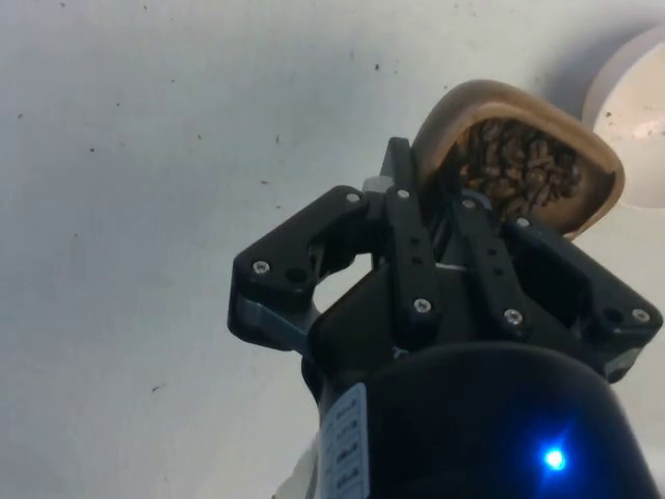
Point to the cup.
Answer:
(498, 111)

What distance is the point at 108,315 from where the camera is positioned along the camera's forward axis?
48.2 centimetres

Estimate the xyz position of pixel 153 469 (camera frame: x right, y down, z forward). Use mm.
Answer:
(-170, 196, 597)

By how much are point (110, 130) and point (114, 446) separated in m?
0.312

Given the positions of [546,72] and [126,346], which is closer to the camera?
[546,72]

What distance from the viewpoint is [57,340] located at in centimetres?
49.1

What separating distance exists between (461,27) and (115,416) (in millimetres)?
417

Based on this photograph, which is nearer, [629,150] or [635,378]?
[629,150]

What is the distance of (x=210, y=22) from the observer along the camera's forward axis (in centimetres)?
36.1

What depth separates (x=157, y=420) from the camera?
0.558m

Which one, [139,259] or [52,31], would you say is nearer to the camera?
[52,31]

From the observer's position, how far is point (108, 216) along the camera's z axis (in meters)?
0.430

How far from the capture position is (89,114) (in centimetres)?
38.6

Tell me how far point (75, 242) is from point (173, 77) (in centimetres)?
14.2

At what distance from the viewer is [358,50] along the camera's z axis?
37.9cm

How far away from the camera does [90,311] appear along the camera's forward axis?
1.566 feet

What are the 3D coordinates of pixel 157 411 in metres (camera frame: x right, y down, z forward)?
(-0.153, 0.131, 0.550)

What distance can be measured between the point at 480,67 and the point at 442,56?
0.085 ft
